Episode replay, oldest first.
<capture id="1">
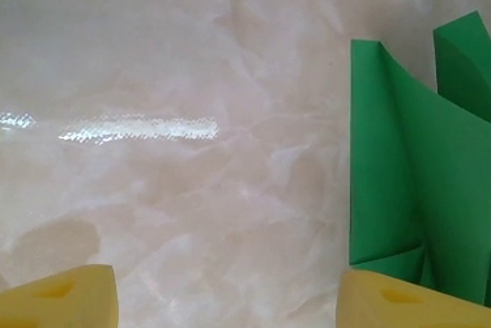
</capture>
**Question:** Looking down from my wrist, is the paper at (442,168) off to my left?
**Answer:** no

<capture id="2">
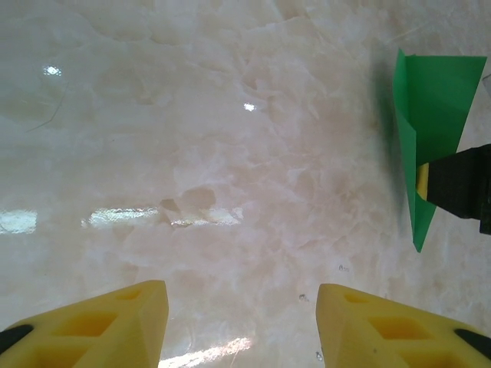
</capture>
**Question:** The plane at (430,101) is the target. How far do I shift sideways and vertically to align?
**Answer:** right by 0.182 metres, up by 0.019 metres

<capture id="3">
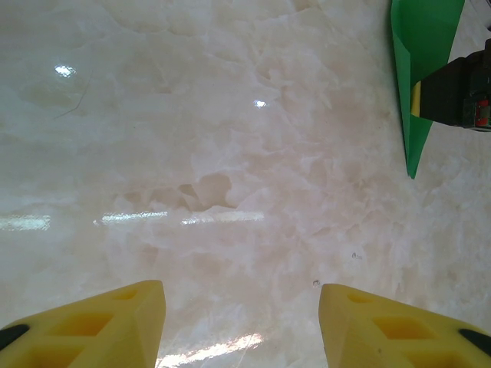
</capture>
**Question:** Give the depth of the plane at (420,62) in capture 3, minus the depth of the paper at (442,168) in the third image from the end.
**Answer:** 0.090 metres

